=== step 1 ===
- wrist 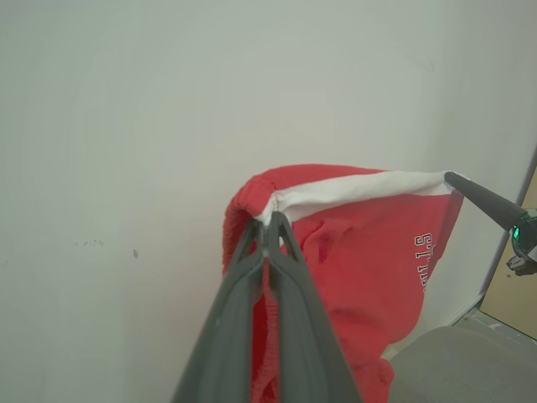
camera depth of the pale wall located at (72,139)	20.4 cm.
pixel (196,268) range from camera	29.8 cm.
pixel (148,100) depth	23.0 cm.
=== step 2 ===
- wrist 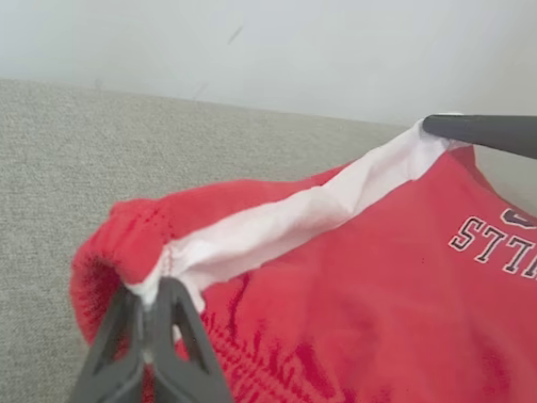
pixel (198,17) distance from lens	48.8 cm.
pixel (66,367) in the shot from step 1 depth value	23.5 cm.
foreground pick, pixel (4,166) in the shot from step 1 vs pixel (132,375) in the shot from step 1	Pixel (4,166) in the shot from step 1.
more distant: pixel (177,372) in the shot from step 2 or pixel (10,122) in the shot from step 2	Pixel (10,122) in the shot from step 2.
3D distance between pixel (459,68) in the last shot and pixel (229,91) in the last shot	28.8 cm.
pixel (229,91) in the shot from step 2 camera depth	55.1 cm.
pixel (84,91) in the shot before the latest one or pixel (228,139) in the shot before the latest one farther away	Pixel (228,139) in the shot before the latest one.
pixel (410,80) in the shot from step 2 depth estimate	66.0 cm.
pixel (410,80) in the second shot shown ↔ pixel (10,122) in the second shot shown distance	50.7 cm.
